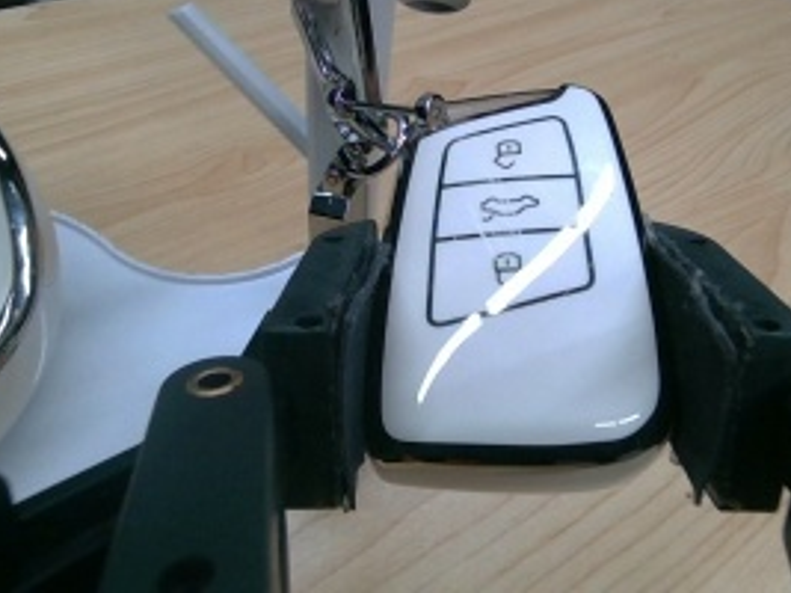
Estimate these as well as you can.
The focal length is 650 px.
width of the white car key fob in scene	37 mm
